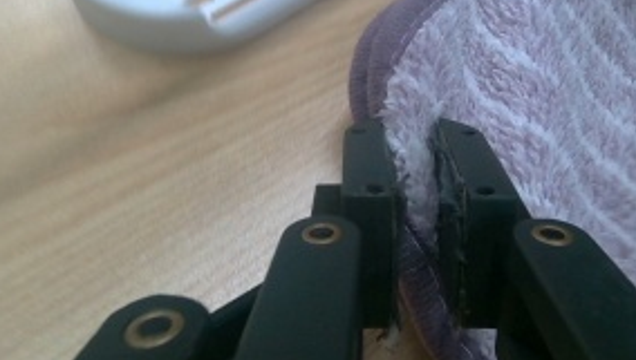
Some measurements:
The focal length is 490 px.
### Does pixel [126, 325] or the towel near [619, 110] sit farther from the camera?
the towel near [619, 110]

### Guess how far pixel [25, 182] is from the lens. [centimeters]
around 12.2 centimeters

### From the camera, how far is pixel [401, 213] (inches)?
around 3.6 inches

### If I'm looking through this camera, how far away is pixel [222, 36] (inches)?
around 5.4 inches

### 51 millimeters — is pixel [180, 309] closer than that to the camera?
no

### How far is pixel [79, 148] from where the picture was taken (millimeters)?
around 126 millimeters

